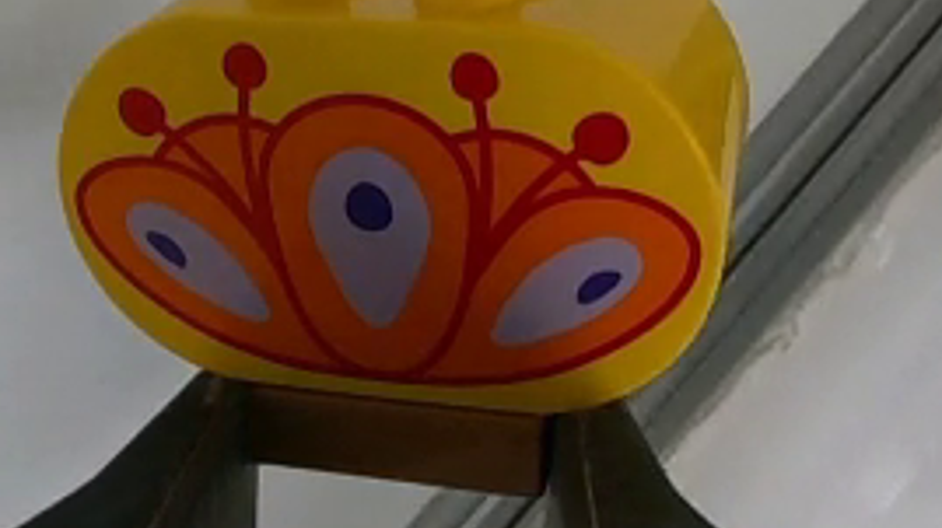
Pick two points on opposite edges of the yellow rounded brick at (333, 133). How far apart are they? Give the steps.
Physical size ≈ 5.6 cm
Edges: (73, 107), (735, 173)
Apparent size = √((735 - 73)² + (173 - 107)²) = 665 px
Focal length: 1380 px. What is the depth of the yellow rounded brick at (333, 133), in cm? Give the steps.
Distance = focal length × physical size / apparent size = 1380 × 5.6 / 665 = 11.6 cm
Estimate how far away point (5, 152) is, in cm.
21.1
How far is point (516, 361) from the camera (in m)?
0.12
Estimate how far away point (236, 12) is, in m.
0.11
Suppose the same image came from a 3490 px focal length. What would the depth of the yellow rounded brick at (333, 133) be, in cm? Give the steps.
Distance = focal length × physical size / apparent size = 3490 × 5.6 / 665 = 29.4 cm
